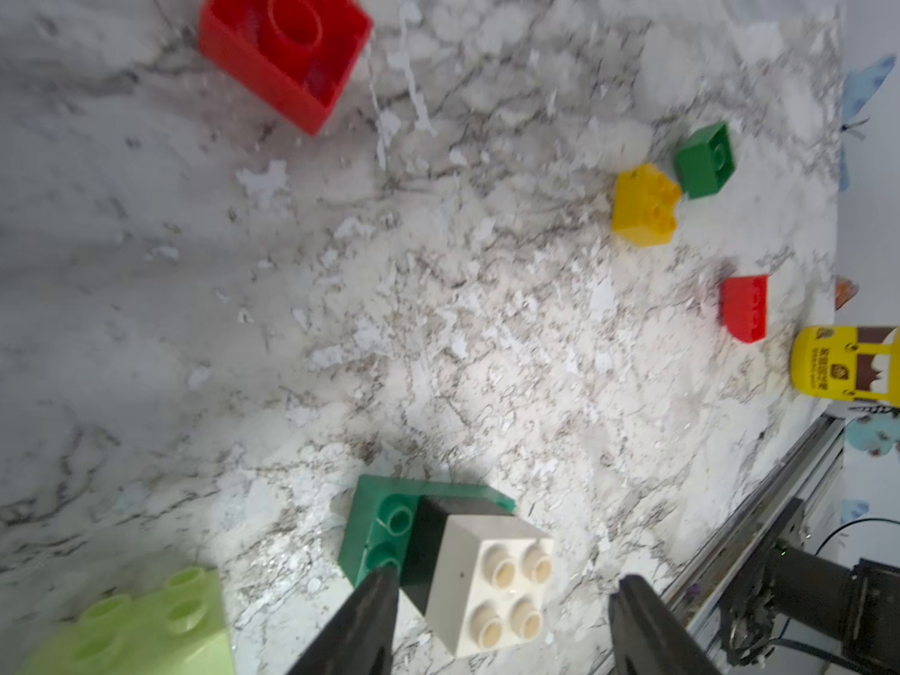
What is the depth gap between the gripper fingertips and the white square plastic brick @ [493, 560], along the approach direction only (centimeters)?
1.9 centimeters
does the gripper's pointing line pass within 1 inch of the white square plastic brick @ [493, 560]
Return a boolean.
True
